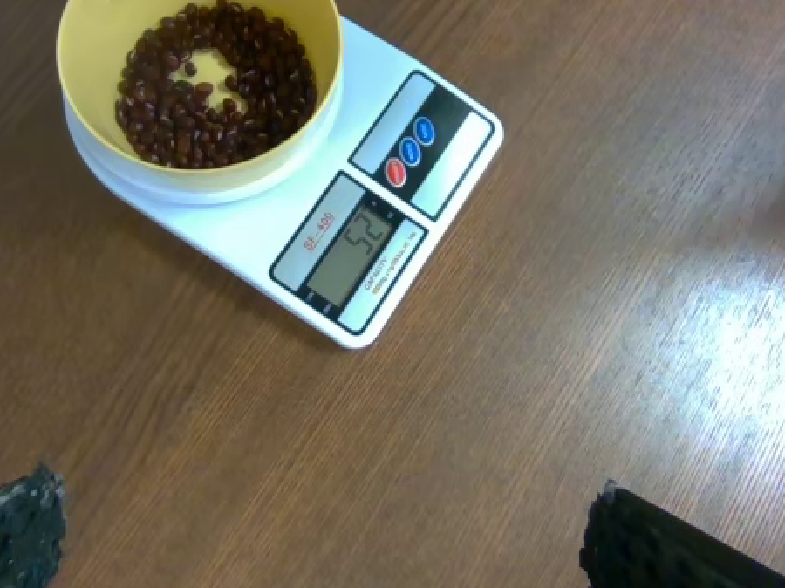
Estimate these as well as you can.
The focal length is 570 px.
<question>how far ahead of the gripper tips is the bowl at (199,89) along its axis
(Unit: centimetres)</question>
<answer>22.5 centimetres.</answer>
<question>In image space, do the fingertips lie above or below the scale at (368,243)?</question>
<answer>Below.</answer>
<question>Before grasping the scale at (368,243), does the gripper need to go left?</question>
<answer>No.</answer>
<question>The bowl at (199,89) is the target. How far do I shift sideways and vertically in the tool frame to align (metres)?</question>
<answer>Left by 0.066 metres, up by 0.049 metres.</answer>
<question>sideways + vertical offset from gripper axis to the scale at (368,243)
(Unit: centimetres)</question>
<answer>Right by 1.8 centimetres, down by 2.3 centimetres.</answer>
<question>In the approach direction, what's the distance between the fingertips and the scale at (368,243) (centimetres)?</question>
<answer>20.5 centimetres.</answer>
